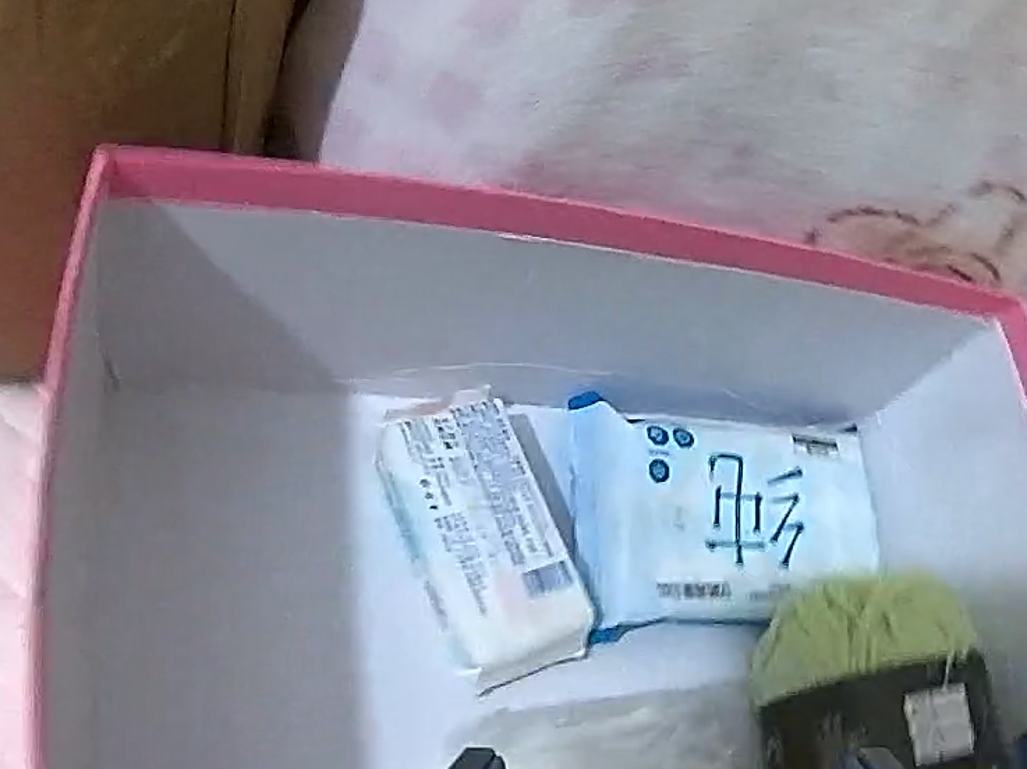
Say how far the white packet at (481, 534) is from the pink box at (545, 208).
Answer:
10.0cm
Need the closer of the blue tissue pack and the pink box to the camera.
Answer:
the pink box
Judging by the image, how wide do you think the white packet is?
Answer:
4.6cm
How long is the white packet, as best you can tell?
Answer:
8.7cm
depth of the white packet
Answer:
30.5cm
